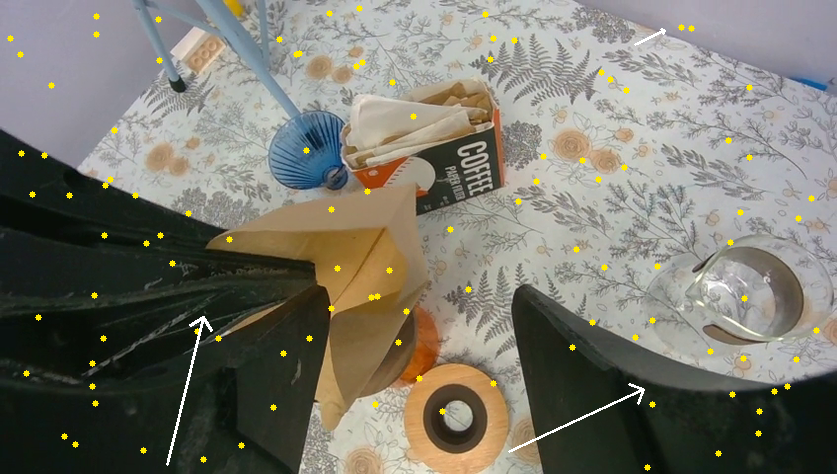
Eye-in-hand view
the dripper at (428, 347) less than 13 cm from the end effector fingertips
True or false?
false
